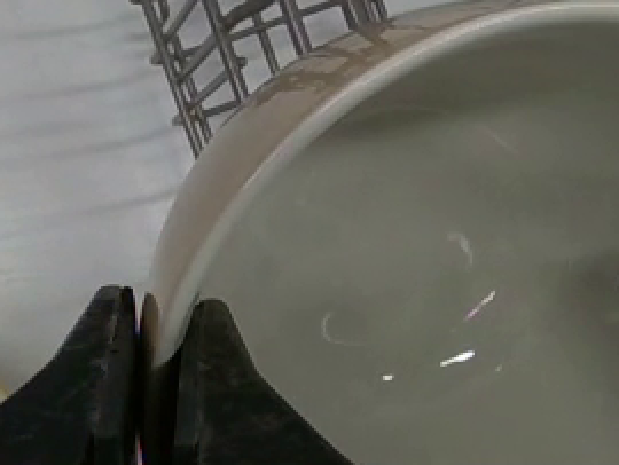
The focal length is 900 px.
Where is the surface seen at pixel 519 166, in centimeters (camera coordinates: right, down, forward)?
(4.0, -1.3, 17.8)

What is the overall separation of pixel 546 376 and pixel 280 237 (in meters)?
0.06

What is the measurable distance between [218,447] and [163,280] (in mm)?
43

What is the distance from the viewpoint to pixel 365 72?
0.383 ft

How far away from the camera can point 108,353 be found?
10.9 cm

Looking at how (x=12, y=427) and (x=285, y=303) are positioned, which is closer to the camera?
(x=12, y=427)

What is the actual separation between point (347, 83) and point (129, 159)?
32.8 centimetres

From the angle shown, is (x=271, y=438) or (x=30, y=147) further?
(x=30, y=147)

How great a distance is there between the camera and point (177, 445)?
0.08 m

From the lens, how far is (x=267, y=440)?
8.5cm

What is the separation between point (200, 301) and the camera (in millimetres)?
134

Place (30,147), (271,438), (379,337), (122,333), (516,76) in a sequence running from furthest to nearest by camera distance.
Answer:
1. (30,147)
2. (379,337)
3. (516,76)
4. (122,333)
5. (271,438)

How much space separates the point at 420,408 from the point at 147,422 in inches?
3.16

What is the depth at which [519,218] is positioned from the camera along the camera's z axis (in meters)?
0.18

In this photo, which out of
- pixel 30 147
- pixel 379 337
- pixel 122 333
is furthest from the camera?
pixel 30 147

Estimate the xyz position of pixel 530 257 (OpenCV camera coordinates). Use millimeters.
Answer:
(44, 5, 186)

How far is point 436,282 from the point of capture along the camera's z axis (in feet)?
0.61

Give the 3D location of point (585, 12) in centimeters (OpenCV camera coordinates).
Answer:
(3.7, -3.0, 12.6)

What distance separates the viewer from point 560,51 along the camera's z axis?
0.15 meters

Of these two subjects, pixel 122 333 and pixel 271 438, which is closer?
pixel 271 438

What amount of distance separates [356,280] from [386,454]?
3.5 cm

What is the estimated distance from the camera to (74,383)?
0.325ft
